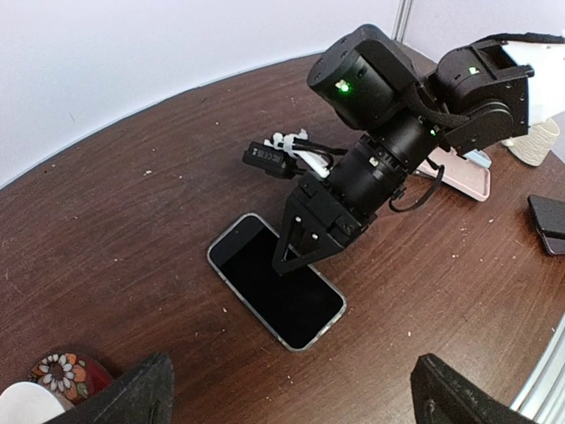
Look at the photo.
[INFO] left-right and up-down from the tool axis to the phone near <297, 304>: 0.4cm right, 11.0cm down
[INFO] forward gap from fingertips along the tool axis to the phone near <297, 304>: 16.8cm
